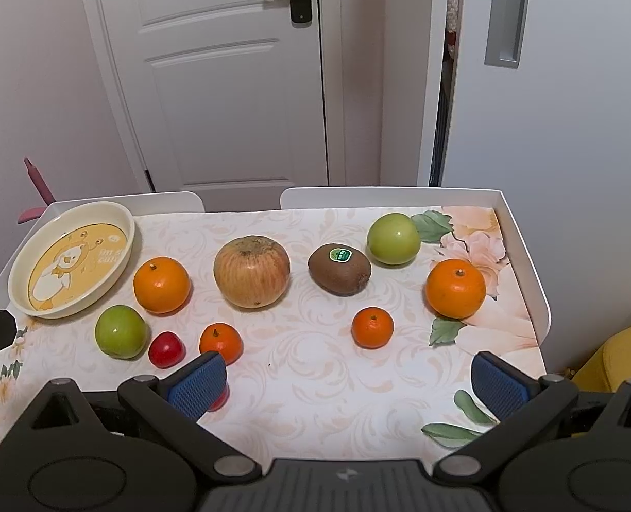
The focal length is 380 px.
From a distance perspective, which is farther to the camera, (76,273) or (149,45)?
(149,45)

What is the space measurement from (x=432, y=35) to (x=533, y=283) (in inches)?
11.77

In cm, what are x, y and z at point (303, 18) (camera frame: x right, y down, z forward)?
(-5.0, -74.0, 103.6)

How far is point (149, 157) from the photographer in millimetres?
1453

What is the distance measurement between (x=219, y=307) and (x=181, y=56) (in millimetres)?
1132

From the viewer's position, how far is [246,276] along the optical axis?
344mm

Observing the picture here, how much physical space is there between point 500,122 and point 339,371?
37.9 cm

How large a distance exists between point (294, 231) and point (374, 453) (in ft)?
0.904

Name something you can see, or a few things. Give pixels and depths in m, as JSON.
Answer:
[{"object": "kiwi", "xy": [339, 269], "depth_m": 0.370}, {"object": "table", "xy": [521, 257], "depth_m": 0.370}, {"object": "large yellow-red apple", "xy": [252, 270], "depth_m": 0.344}]

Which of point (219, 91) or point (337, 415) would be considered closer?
point (337, 415)

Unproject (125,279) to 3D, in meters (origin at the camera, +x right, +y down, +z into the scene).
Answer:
(-0.232, 0.027, 0.430)

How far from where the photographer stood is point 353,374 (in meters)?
0.325

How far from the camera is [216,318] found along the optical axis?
380 millimetres

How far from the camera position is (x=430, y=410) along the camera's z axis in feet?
0.957

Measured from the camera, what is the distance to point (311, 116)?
4.251 feet

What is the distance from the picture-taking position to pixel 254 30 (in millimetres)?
1084

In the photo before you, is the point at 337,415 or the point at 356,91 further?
the point at 356,91

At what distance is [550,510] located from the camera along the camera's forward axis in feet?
0.128
